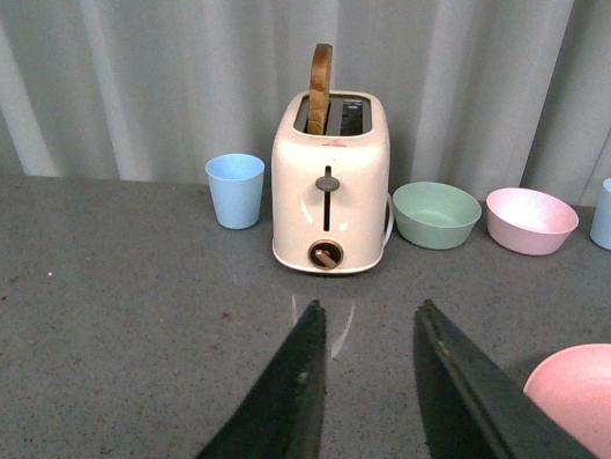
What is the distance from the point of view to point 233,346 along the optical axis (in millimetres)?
460

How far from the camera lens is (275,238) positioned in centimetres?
54.2

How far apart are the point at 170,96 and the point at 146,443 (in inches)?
19.26

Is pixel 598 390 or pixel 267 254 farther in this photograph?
pixel 267 254

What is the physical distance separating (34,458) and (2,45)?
1.776ft

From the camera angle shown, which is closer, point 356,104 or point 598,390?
point 598,390

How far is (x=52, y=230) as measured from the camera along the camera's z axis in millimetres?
633

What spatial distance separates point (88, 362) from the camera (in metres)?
0.443

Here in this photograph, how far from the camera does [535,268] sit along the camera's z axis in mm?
572

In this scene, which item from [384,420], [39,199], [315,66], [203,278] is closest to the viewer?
[384,420]

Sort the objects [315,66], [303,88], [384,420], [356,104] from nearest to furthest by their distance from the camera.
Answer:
1. [384,420]
2. [315,66]
3. [356,104]
4. [303,88]

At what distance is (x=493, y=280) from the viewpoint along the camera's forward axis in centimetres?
55.1

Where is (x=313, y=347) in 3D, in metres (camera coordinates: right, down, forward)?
(0.001, 0.021, 0.081)

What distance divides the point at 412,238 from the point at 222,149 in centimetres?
30.9

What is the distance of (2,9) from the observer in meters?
0.613

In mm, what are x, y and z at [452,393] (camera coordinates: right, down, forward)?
(24, 27, 75)

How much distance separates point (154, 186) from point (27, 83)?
0.737ft

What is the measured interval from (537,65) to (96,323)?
1.978ft

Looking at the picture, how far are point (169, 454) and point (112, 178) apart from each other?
1.720ft

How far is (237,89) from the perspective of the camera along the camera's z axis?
64.6cm

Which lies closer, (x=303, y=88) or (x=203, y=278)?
(x=203, y=278)

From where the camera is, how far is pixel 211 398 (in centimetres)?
40.8

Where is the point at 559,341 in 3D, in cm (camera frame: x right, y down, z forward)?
(26.3, 11.6, 46.7)
